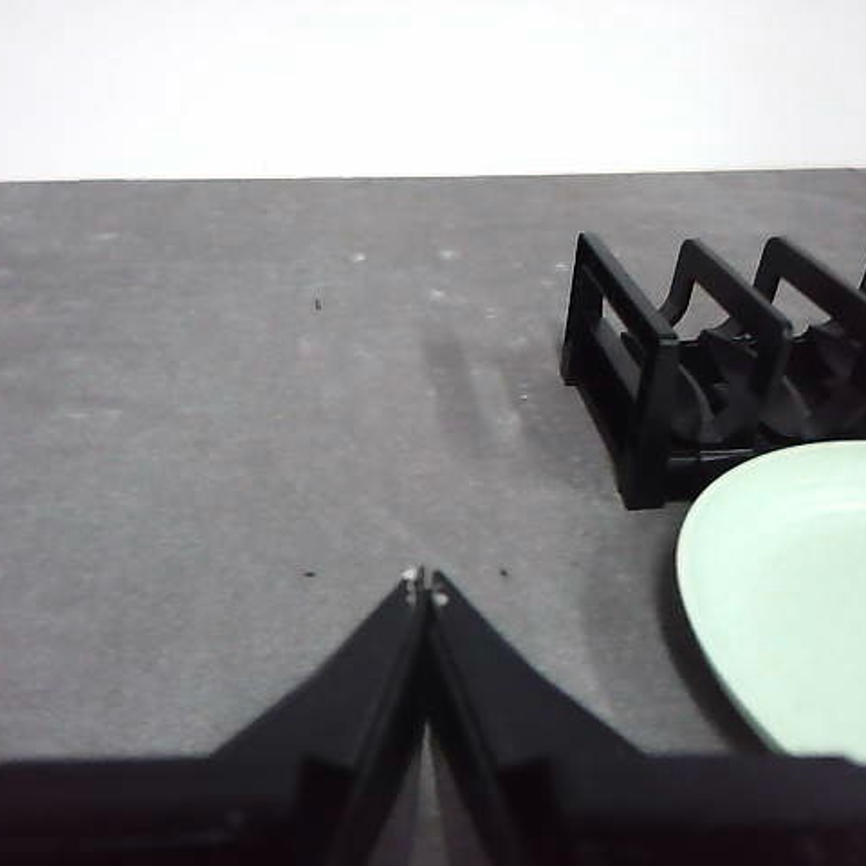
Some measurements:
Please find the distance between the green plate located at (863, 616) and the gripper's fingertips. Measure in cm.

23.8

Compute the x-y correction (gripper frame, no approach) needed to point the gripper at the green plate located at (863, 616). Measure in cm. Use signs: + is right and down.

[15.7, 9.5]

